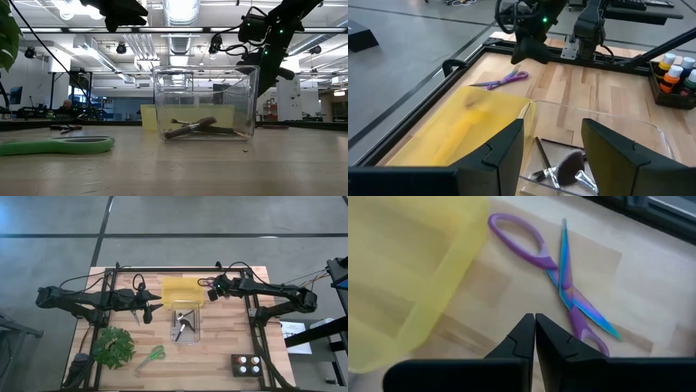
which way to nudge the arm for the broad brush located at column 567, row 168, left or right
Answer in a sentence.
The lateral correction needed for the broad brush located at column 567, row 168 is to the right.
Where does the broad brush located at column 567, row 168 lie vertically with respect to the gripper's line of approach, according to the wrist camera? Answer in a sentence.
Looking through the wrist camera, the vertical separation between the gripper's forward line and the broad brush located at column 567, row 168 is 20.7 cm down.
How far does the hand need to go straight ahead to be even with the broad brush located at column 567, row 168? Answer in a sentence.
The remaining forward travel before the fingers are even with the broad brush located at column 567, row 168 is 19.5 cm.
